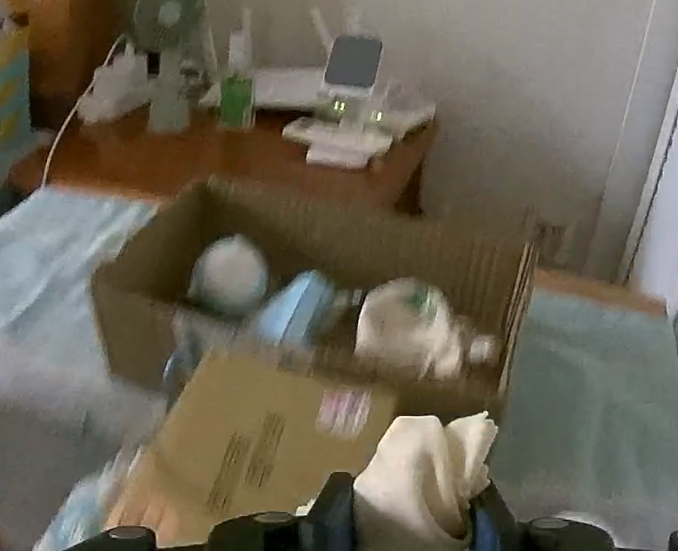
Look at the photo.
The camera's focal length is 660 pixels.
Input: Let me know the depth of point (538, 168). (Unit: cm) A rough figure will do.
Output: 99 centimetres
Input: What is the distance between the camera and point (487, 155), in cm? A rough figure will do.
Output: 101 centimetres
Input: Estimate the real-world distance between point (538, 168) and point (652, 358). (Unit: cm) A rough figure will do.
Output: 63 centimetres
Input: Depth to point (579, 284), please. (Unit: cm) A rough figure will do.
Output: 48 centimetres
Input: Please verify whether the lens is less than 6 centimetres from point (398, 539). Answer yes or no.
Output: No
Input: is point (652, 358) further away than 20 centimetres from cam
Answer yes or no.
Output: Yes
